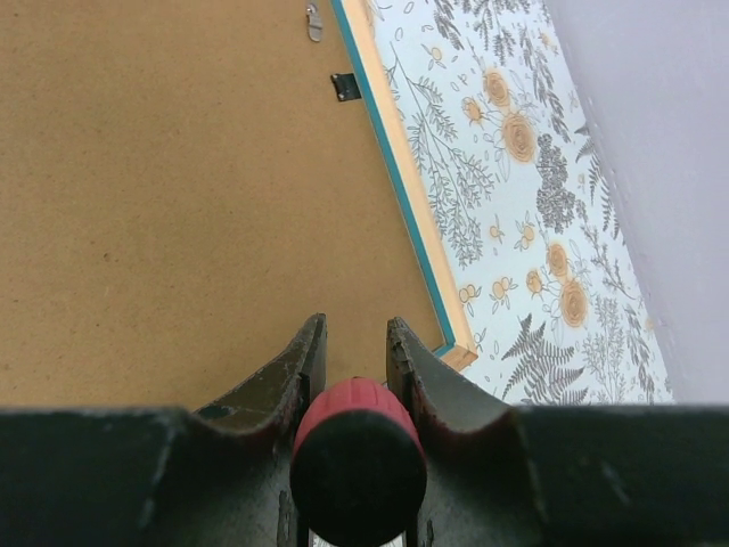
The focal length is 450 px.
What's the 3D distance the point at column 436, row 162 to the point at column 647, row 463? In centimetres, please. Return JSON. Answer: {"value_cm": 28.5}
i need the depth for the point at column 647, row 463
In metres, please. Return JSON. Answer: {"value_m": 0.032}
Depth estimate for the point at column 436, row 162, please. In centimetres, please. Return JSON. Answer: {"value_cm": 30.1}
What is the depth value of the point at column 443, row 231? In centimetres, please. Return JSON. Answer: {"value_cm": 29.9}
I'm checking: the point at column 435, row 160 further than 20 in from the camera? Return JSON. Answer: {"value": false}
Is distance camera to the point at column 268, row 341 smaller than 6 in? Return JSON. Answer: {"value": false}
